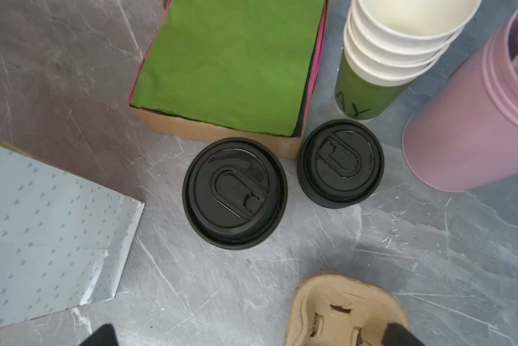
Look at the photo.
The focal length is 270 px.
Of the two candidates, the napkin box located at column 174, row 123 and the lidded cup, the one nearest the TCP is the lidded cup.
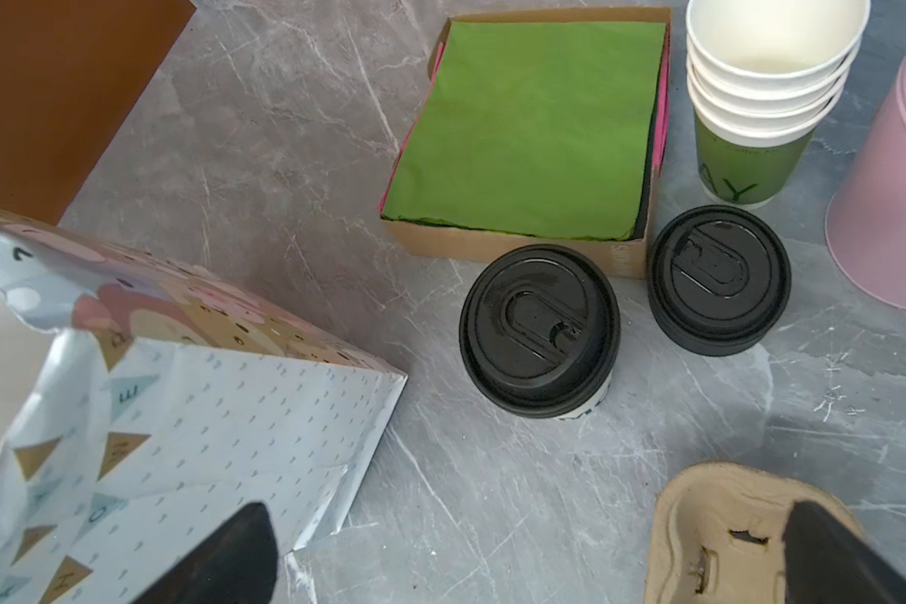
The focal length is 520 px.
Of the two candidates, the green napkin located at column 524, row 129 and the spare lid, the one nearest the TCP is the spare lid.
